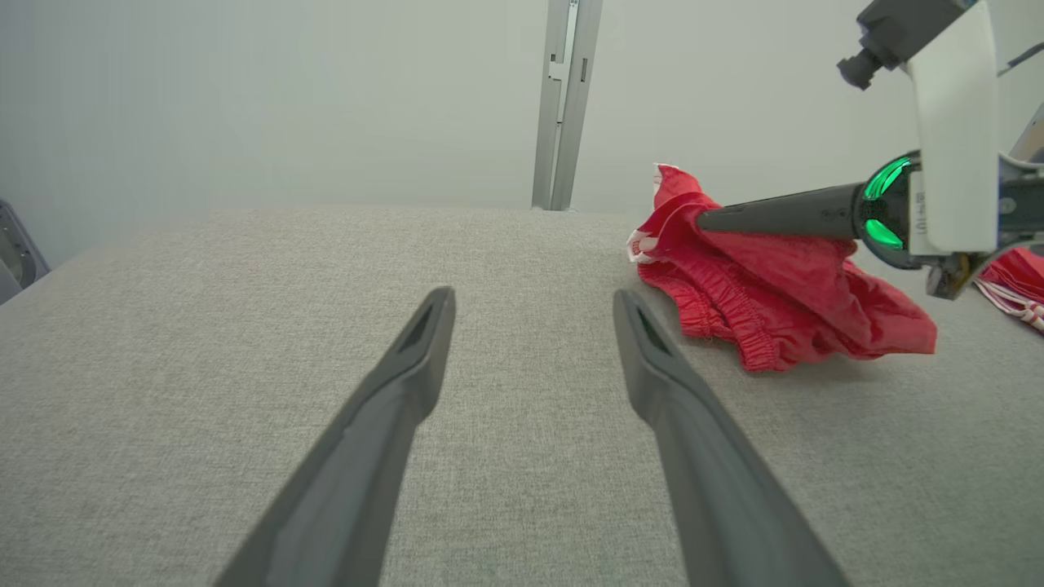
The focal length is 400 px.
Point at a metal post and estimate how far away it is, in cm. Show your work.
Location: (566, 99)
Endpoints: (540, 101), (586, 106)
Span in the image = sqrt((586 - 540)^2 + (106 - 101)^2) = 46 px
Real span ≈ 7.9 cm
Depth = focal length * real span / span in the image = 400 * 7.9 / 46 = 68.7 cm
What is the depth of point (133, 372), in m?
0.224
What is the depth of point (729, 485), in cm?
6.2
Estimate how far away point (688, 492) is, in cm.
6.8
